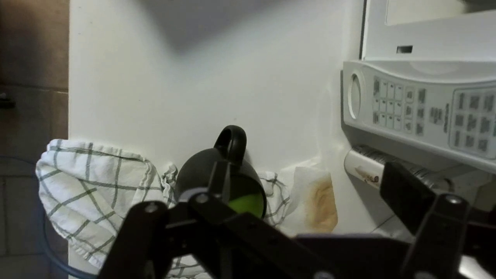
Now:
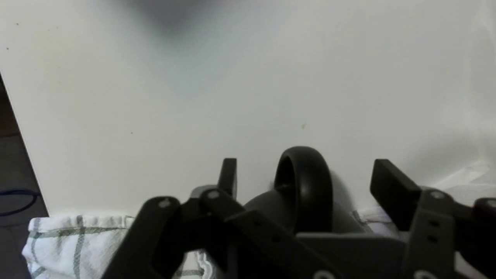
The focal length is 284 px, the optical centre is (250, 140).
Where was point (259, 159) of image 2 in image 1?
[208, 132]
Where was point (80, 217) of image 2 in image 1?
[91, 143]
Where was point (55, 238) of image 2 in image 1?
[73, 153]
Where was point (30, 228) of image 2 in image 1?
[53, 145]
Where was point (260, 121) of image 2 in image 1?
[213, 110]
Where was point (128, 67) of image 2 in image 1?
[148, 63]
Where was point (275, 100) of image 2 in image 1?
[223, 101]
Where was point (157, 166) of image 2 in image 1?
[148, 122]
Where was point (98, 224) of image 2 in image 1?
[102, 150]
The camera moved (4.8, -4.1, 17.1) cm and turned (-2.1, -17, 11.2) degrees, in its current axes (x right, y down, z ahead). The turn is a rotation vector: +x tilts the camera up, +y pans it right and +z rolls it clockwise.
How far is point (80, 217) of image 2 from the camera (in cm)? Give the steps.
Same point in image 1: (91, 143)
Lens distortion: small
Corrected for the turn = (91, 143) rotated by (2.1, 17, -11.2) degrees = (190, 153)
Shift in x = 190 − 80 = 110 px
Pixels from centre = 190 − 250 = -60 px
Depth = (focal length × move right − pixels from centre × move ahead) ÷ shift = (284 × 4.8 − (-60) × 17.1) ÷ 110 = (1363.2 − (-1026)) ÷ 110 = 2389.2 ÷ 110 = 21.7 cm
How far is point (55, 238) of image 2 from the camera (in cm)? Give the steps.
Same point in image 1: (73, 153)
Lens distortion: small
Corrected for the turn = (73, 153) rotated by (2.1, 17, -11.2) degrees = (178, 164)
Shift in x = 178 − 55 = 123 px
Pixels from centre = 178 − 250 = -72 px
Depth = (focal length × move right − pixels from centre × move ahead) ÷ shift = (284 × 4.8 − (-72) × 17.1) ÷ 123 = (1363.2 − (-1231.2)) ÷ 123 = 2594.4 ÷ 123 = 21.1 cm
